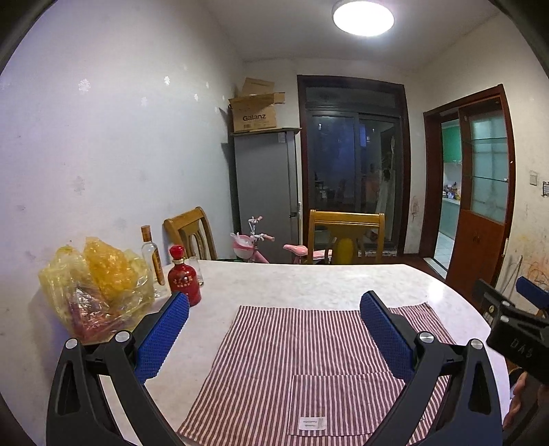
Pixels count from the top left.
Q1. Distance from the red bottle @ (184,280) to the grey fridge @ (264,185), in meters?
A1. 1.50

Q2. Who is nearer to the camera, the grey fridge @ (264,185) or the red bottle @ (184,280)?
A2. red bottle

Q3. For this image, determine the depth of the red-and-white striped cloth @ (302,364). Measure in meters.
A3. 0.40

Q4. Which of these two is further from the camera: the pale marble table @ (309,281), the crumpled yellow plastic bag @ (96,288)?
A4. pale marble table

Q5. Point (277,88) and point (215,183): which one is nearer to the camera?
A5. point (215,183)

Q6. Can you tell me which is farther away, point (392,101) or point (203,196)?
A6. point (392,101)

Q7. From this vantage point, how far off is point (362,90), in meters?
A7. 2.27

